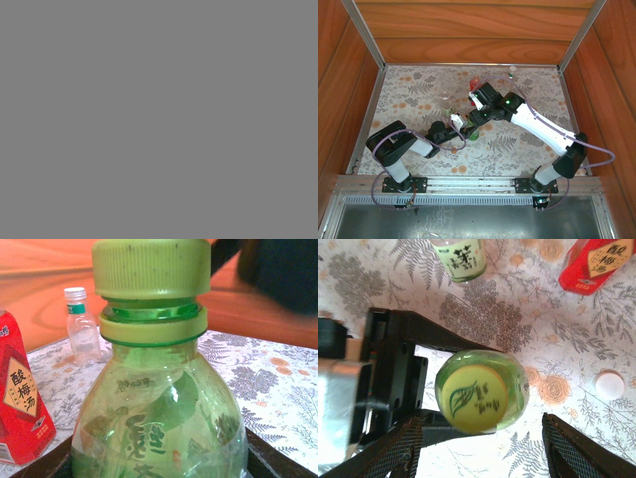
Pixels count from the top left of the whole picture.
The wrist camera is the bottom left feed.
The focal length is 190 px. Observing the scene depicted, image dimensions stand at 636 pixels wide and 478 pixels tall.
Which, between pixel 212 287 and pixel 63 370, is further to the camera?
pixel 212 287

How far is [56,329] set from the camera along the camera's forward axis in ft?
1.974

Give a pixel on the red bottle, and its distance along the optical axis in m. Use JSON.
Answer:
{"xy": [19, 403], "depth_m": 0.201}

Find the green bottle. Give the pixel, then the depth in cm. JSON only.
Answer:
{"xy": [159, 427], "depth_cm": 5.6}

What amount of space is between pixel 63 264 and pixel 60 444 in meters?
0.643

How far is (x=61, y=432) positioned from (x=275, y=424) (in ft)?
1.021

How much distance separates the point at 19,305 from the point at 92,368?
0.276m

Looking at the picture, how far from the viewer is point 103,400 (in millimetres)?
66

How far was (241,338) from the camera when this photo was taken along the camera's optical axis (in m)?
0.571

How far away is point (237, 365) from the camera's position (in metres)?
0.436

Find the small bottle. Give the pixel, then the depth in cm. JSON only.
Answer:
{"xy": [82, 336], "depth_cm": 40.8}

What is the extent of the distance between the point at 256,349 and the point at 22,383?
1.661 feet

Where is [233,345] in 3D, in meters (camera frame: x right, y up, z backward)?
(0.202, 0.033, -0.528)

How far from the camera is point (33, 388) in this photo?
21.9 cm

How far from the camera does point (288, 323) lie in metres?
0.555

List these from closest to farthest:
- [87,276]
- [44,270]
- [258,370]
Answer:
[258,370] → [44,270] → [87,276]

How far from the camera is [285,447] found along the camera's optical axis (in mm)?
249

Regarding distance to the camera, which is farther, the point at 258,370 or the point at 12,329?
the point at 258,370

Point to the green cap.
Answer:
(151,268)

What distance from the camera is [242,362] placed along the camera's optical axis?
447 millimetres

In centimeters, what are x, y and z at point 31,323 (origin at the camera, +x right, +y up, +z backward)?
(-35.5, 9.6, -53.3)
